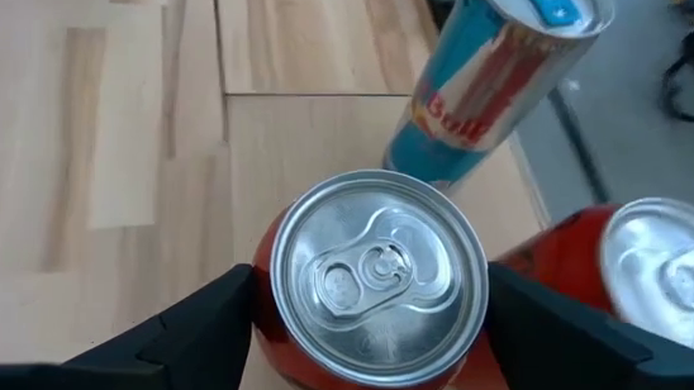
Q: how far away is the upright red can located at column 367, row 294 from the camera in this shot
Roughly is fine.
A: ~9 cm
Q: Between the blue can located at column 488, row 86 and the point at column 196, row 215, which is nearer the lens?
A: the blue can located at column 488, row 86
Q: How far off is the point at column 289, row 195 from whoever took this picture? Roughly is fine.
A: ~24 cm
Q: Between the point at column 403, row 293 and the upright red can located at column 367, row 294, how far is it? Roughly is fine.
A: ~1 cm
Q: Compare the depth of the point at column 489, row 200 and the point at column 403, row 293; which is closer to the camera?
A: the point at column 403, row 293
Q: please estimate depth for the point at column 675, row 55
Roughly is fine.
A: ~195 cm
Q: Kindly provide the distance between the point at column 151, row 189 and the blue can located at column 488, row 86. Roughly is fine.
A: ~22 cm
Q: Give the depth of the point at column 151, row 189 relative to the camera. Roughly is fine.
A: ~27 cm
